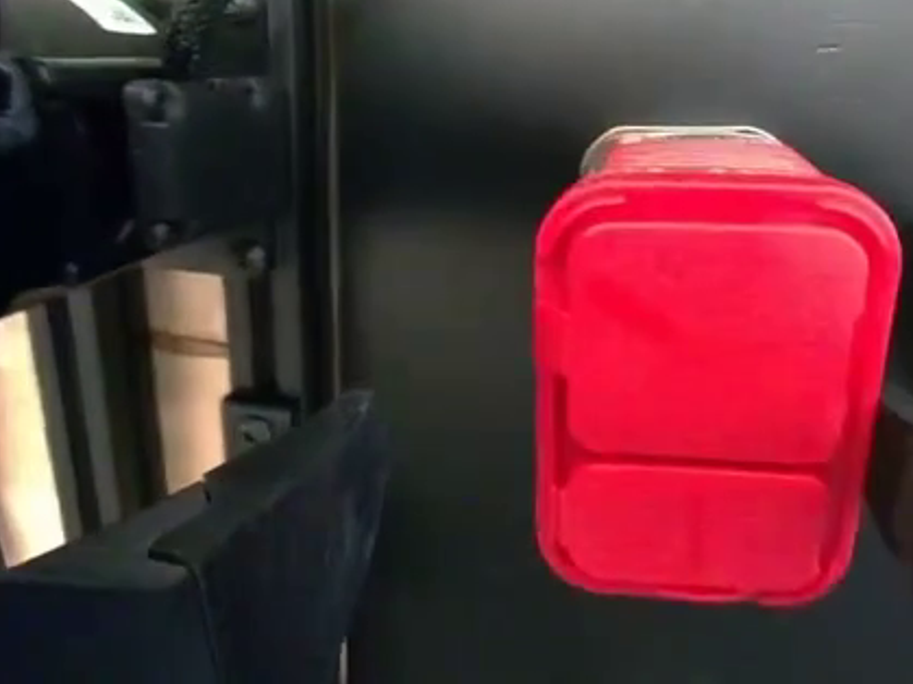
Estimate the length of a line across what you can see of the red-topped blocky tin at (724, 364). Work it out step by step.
Physical size ≈ 4.4 cm
Edge pixels: (535, 358), (884, 370)
Size in pixels = √((884 - 535)² + (370 - 358)²) = 349 px
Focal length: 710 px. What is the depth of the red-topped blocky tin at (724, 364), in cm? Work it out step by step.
Depth = focal length · physical size / size in pixels = 710 · 4.4 / 349 = 9.0 cm
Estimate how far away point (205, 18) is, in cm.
14.8
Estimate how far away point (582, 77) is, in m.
0.158
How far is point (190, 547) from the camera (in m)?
0.060
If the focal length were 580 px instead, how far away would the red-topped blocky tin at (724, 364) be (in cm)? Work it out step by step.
Depth = focal length · physical size / size in pixels = 580 · 4.4 / 349 = 7.3 cm
